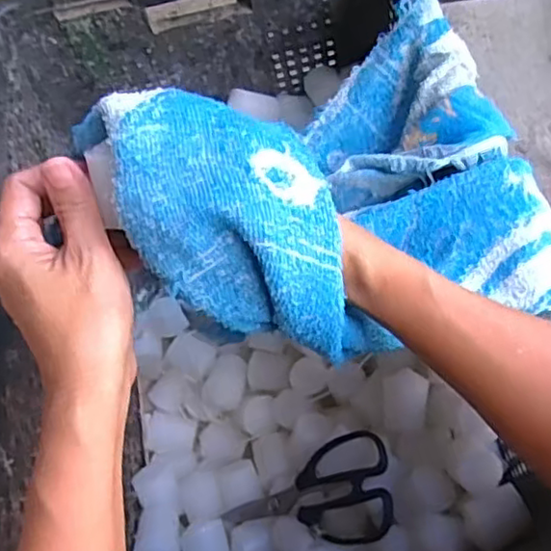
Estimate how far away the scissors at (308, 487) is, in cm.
54.5
